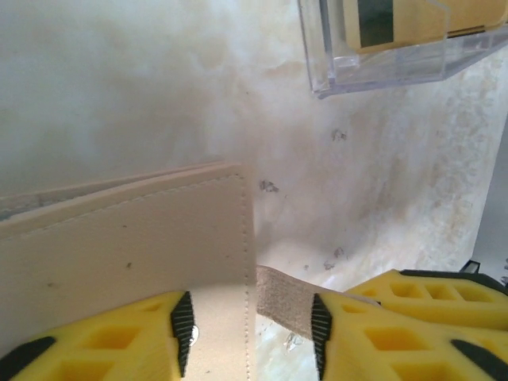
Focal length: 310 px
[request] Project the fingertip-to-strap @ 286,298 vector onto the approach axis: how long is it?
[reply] 15 millimetres
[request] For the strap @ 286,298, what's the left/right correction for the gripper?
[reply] right: 12 millimetres
